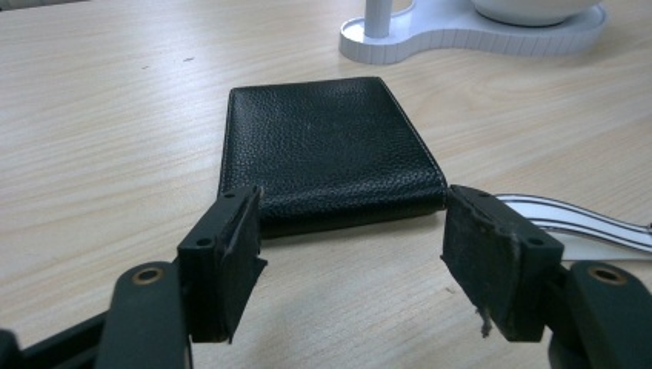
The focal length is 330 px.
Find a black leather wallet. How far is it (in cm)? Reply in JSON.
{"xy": [331, 151], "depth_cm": 16.0}
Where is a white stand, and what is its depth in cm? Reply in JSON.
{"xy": [462, 36], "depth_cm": 26.7}
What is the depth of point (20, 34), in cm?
29.9
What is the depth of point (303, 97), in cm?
19.6
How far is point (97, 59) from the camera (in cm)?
26.4
